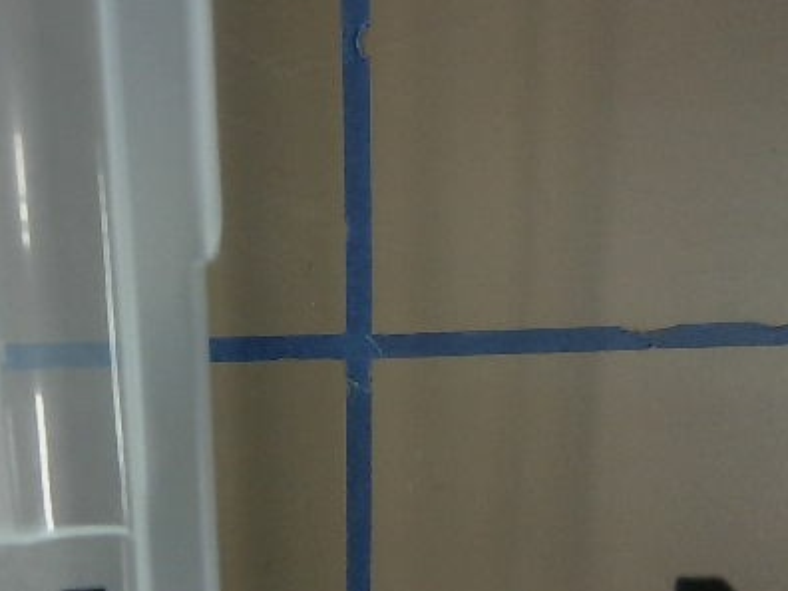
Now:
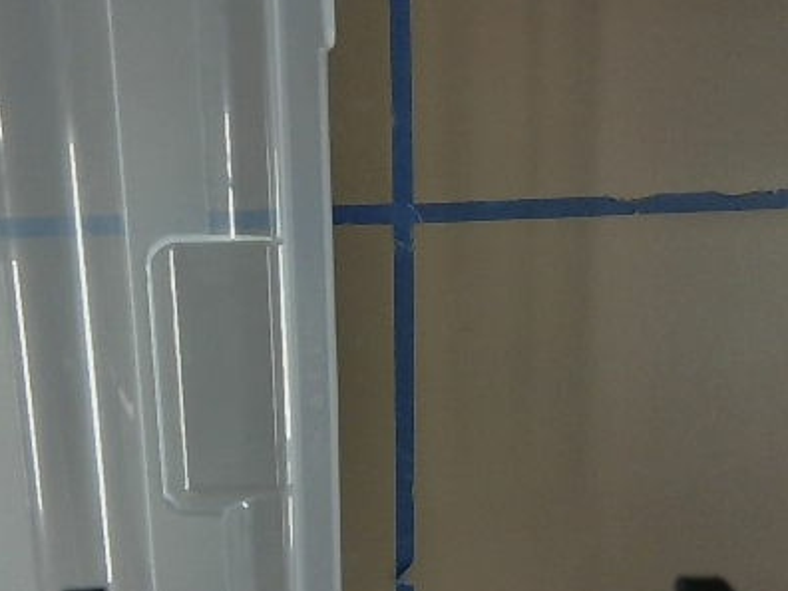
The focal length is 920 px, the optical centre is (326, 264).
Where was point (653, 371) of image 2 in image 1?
[669, 537]
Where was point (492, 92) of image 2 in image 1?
[475, 196]
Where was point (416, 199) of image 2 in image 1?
[376, 330]
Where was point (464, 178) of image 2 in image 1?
[437, 302]
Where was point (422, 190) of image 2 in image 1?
[383, 318]
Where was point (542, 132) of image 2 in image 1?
[537, 246]
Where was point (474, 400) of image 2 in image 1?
[446, 574]
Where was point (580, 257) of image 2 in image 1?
[581, 401]
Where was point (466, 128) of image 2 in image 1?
[441, 240]
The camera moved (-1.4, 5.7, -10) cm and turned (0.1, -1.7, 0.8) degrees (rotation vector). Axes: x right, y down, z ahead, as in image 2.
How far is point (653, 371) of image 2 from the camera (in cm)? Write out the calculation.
Same point in image 1: (669, 537)
Lens distortion: small
Corrected for the turn = (669, 537) rotated by (-0.1, 1.7, -0.8) degrees = (704, 537)
Shift in y = 537 - 371 = 166 px
Pixels from centre = 537 - 264 = 273 px
Depth = (focal length * move down - pixels from centre * move ahead) / shift = (920 * 5.7 - 273 * (-10)) / 166 = (5244 - (-2730)) / 166 = 7974 / 166 = 48.0 cm
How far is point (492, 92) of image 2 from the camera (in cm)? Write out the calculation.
Same point in image 1: (475, 196)
Lens distortion: small
Corrected for the turn = (475, 196) rotated by (-0.1, 1.7, -0.8) degrees = (502, 195)
Shift in y = 195 - 92 = 103 px
Pixels from centre = 195 - 264 = -69 px
Depth = (focal length * move down - pixels from centre * move ahead) / shift = (920 * 5.7 - (-69) * (-10)) / 103 = (5244 - 690) / 103 = 4554 / 103 = 44.2 cm
